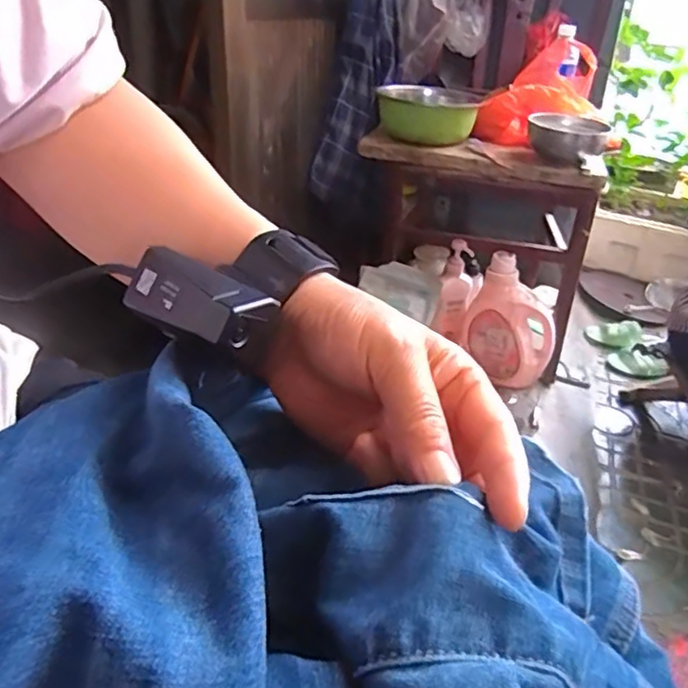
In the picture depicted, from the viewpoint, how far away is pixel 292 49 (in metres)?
1.12

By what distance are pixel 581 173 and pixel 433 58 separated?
50.0 centimetres

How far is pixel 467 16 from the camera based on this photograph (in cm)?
122.6

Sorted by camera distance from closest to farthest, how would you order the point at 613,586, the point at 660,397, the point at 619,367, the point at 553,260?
1. the point at 613,586
2. the point at 553,260
3. the point at 660,397
4. the point at 619,367

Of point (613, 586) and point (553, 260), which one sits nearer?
point (613, 586)

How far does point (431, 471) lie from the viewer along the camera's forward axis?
236 mm

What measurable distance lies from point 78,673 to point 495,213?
1502 millimetres

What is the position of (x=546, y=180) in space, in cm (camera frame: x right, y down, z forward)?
(35.6, -28.7, 101.6)

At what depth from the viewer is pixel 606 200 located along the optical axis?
196.4 centimetres

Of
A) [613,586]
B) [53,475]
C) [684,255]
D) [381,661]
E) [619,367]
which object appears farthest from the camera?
[684,255]

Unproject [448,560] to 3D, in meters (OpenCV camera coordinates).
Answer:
(0.034, 0.069, 0.195)

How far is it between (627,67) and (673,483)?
1600 millimetres

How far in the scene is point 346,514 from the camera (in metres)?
0.21

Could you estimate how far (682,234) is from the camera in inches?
67.67

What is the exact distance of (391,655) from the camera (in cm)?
18.1

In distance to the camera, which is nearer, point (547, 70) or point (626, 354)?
point (547, 70)

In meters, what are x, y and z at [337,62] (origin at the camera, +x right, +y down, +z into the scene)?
(-0.012, -0.610, 1.273)

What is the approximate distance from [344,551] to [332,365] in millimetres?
84

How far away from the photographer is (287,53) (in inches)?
43.53

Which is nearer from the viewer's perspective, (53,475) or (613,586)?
(53,475)

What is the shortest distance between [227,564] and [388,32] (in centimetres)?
127.9

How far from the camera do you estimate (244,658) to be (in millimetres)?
168

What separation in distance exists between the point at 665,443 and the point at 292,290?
3.838 ft
